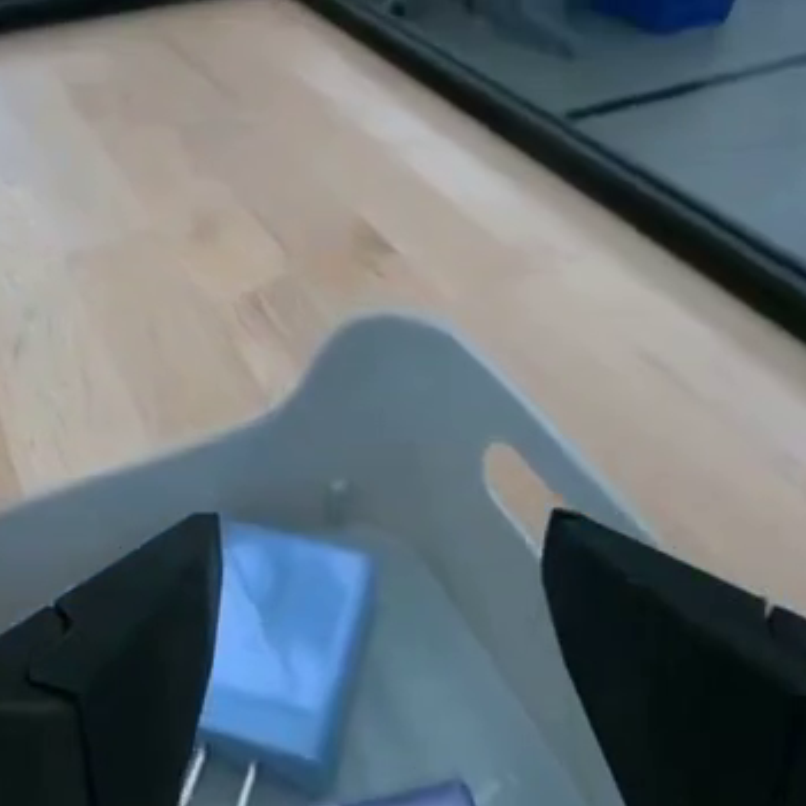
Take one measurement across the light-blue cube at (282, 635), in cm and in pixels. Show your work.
True size ≈ 5.5 cm
Endpoints: (260, 761), (300, 537)
Size in pixels = √((300 - 260)² + (761 - 537)²) = 228 px
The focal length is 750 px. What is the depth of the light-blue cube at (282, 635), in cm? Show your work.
Distance = focal length · true size / size in pixels = 750 · 5.5 / 228 = 18.1 cm
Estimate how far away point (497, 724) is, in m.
0.195
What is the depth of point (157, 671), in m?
0.076
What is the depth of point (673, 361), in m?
0.293
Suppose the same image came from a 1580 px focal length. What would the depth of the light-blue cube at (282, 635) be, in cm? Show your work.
Distance = focal length · true size / size in pixels = 1580 · 5.5 / 228 = 38.1 cm
